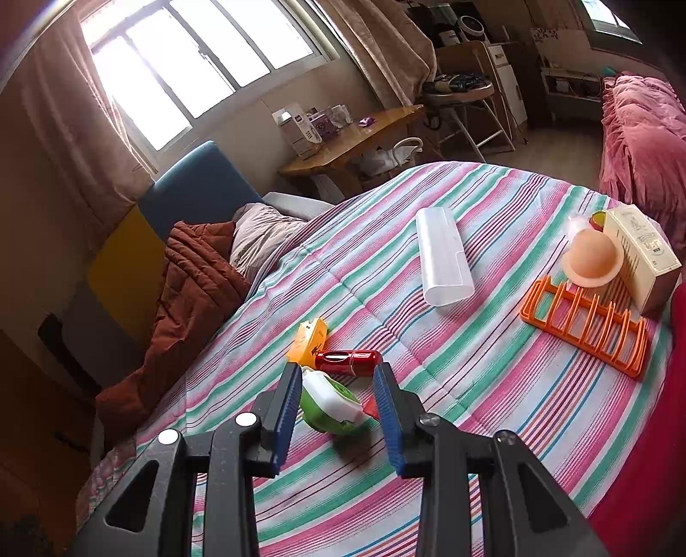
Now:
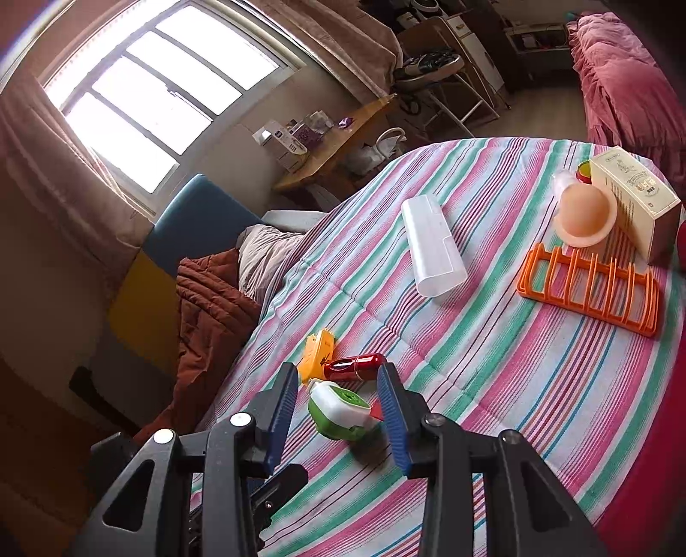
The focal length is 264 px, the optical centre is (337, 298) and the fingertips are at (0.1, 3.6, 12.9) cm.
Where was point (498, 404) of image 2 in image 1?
[490, 417]
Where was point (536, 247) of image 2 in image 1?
[544, 279]
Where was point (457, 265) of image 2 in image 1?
[466, 280]
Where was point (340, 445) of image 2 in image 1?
[323, 438]
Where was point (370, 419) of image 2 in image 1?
[362, 415]
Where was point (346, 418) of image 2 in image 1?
[339, 412]
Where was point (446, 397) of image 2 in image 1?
[440, 404]
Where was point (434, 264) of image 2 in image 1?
[445, 275]
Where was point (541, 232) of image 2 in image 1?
[548, 266]
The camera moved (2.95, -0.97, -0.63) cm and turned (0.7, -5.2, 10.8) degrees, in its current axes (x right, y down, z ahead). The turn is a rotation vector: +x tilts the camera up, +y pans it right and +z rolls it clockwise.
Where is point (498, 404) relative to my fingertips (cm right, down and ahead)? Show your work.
Match in image 1: (490, 417)
Lens distortion: too large to triangulate
Depth ≈ 15.8 cm
Right of the camera ≈ 12.1 cm
Down from the camera ≈ 7.9 cm
Offset = (right, down, depth) - fingertips = (12.1, 7.9, 15.8) - (0.1, 3.6, 12.9) = (12.0, 4.3, 2.9) cm
Between the fingers? no
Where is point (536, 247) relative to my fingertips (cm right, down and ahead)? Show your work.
Match in image 1: (544, 279)
Lens distortion: too large to triangulate
Depth ≈ 19.0 cm
Right of the camera ≈ 18.6 cm
Down from the camera ≈ -4.8 cm
Offset = (right, down, depth) - fingertips = (18.6, -4.8, 19.0) - (0.1, 3.6, 12.9) = (18.5, -8.4, 6.1) cm
Between the fingers? no
